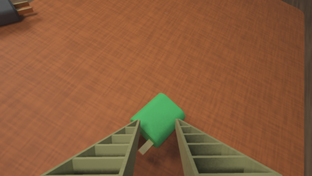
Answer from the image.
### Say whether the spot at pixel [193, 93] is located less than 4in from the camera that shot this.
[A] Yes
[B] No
B

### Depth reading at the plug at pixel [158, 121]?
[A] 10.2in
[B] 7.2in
B

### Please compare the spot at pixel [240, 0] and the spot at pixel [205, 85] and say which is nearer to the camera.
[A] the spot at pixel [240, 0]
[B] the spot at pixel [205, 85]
B

